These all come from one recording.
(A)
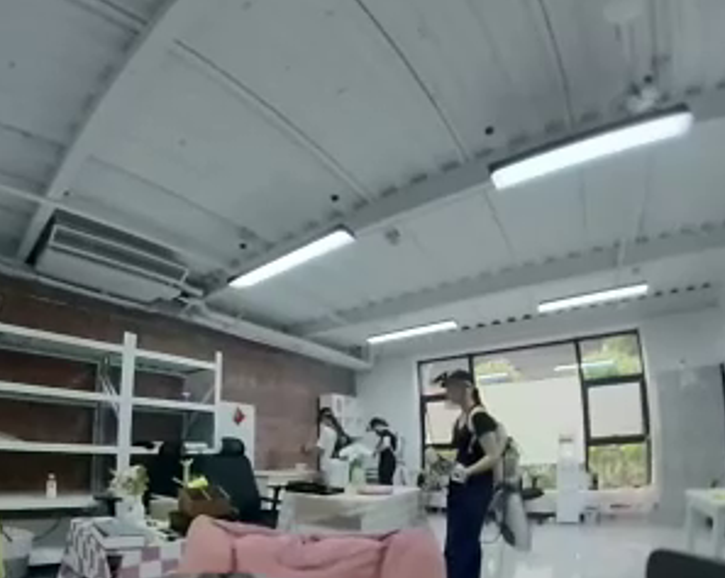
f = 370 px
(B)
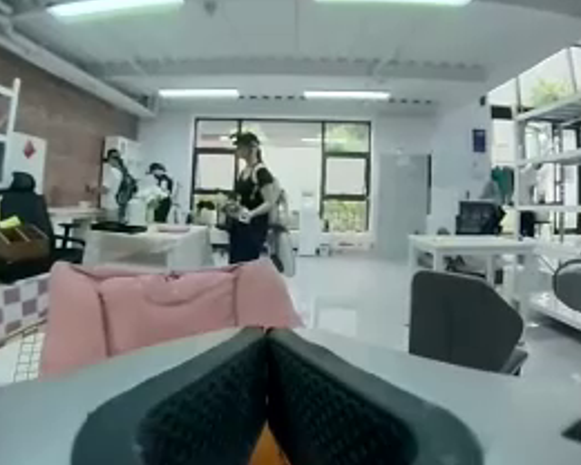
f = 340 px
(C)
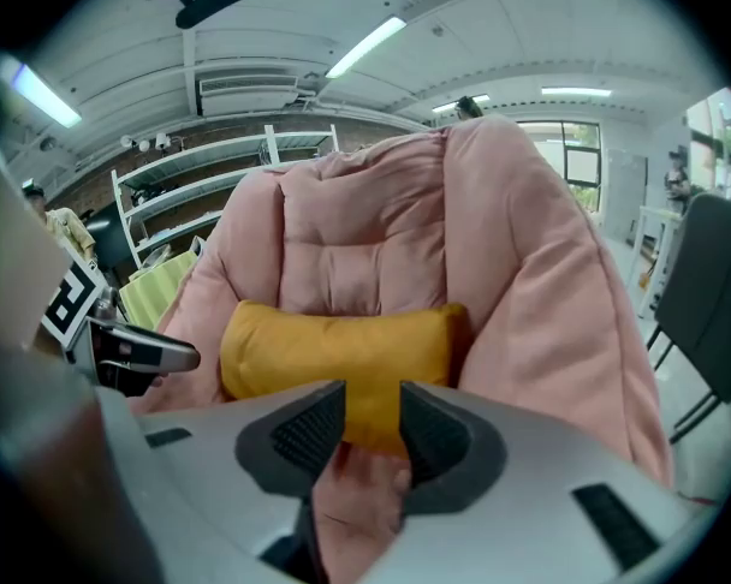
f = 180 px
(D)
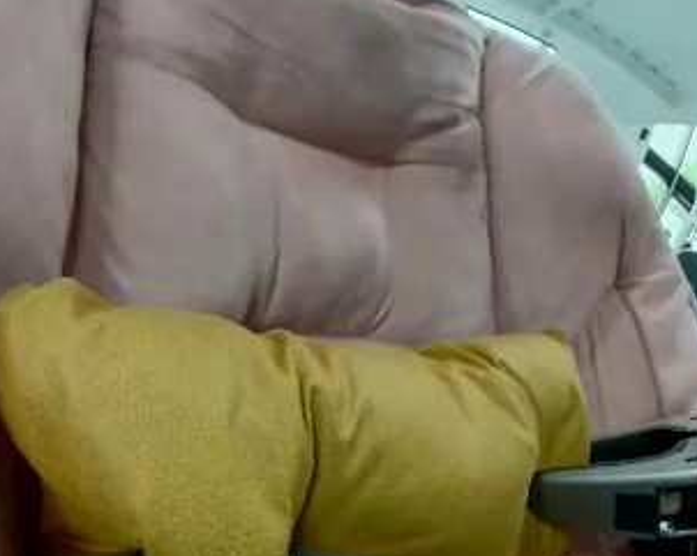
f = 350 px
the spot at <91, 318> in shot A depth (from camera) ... 2.83m
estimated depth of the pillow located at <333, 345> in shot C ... 0.20m
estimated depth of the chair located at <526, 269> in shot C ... 0.13m
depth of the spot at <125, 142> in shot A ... 1.96m
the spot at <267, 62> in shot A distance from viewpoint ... 1.77m
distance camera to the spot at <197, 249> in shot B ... 2.32m
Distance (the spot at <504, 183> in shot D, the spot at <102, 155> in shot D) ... 0.34m
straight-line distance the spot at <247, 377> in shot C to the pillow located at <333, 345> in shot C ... 0.13m
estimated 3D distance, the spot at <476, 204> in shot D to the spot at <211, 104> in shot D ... 0.24m
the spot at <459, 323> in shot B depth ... 1.17m
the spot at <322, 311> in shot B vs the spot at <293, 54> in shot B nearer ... the spot at <322, 311> in shot B
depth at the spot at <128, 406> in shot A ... 2.32m
